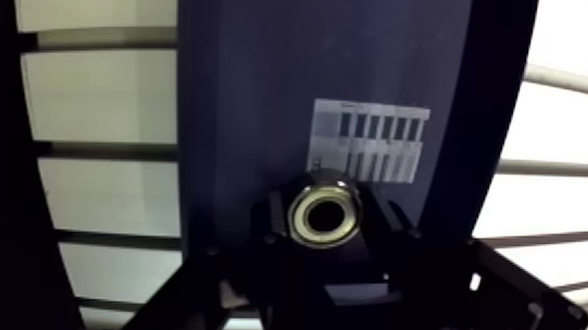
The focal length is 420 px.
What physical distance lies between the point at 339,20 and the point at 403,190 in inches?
3.23

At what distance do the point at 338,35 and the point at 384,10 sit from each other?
20 mm

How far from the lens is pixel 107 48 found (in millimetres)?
150

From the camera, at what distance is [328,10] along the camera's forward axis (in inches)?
5.72

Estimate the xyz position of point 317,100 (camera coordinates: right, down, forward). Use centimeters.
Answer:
(0.9, -2.5, 16.2)

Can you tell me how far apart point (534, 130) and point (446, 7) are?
87 mm

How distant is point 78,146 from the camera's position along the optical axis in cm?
17.2

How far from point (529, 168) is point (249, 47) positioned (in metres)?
0.163

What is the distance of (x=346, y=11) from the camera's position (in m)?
0.146

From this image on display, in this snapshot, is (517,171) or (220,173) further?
(517,171)

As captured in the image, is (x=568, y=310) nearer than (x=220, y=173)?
Yes

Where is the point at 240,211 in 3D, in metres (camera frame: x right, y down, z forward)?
(-0.023, 0.021, 0.182)

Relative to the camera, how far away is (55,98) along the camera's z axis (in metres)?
0.154

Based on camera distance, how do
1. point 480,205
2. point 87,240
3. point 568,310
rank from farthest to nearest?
point 87,240 → point 480,205 → point 568,310

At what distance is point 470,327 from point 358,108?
10.0 centimetres

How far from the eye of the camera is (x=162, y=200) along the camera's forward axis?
0.184 m

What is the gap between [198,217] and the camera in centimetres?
16.6

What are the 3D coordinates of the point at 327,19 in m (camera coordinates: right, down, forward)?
(0.013, -0.053, 0.147)

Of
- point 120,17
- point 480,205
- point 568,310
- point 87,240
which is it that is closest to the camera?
point 568,310

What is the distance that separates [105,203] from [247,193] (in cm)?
6.8

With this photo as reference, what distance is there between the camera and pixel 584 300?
0.901 feet

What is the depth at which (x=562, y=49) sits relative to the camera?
169 millimetres

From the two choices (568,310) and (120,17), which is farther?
(120,17)
